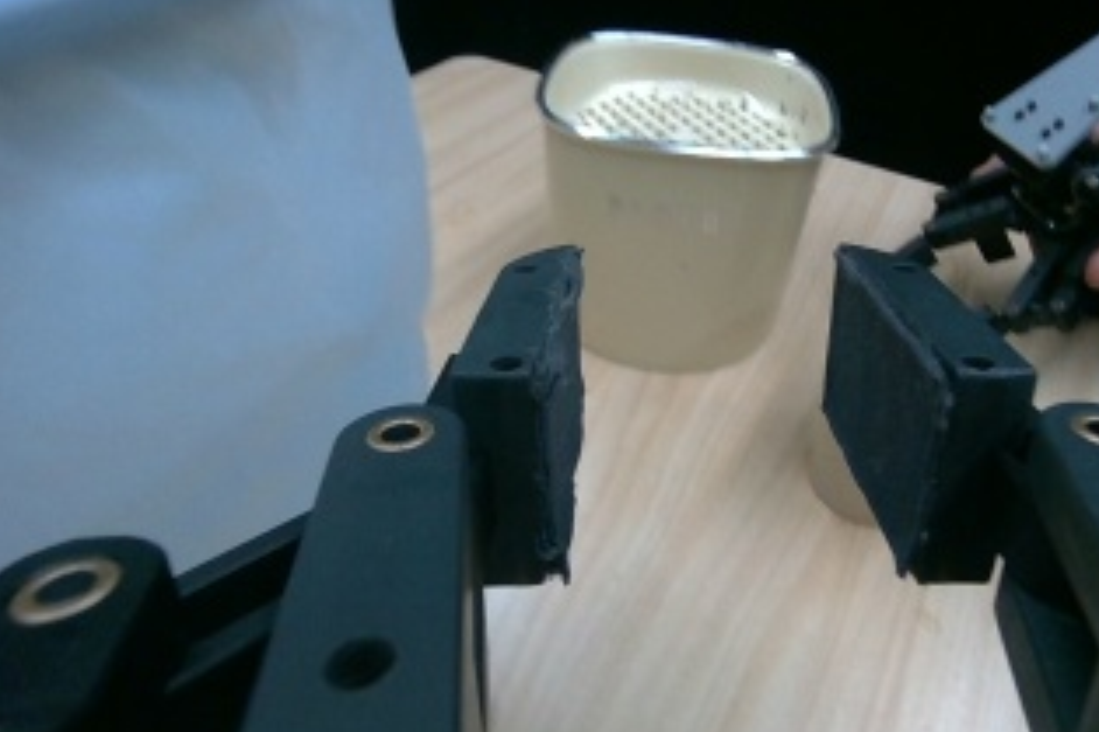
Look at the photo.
[request] Grasp planning: width of the cup located at (694,120), in inches?
[reply] approx. 4.7 inches
[request] Could you estimate how far the cup located at (694,120) is from the camera, in inches?
[reply] approx. 15.9 inches
[request] How long is the cup located at (694,120) at its longest point, in inches?
[reply] approx. 7.4 inches
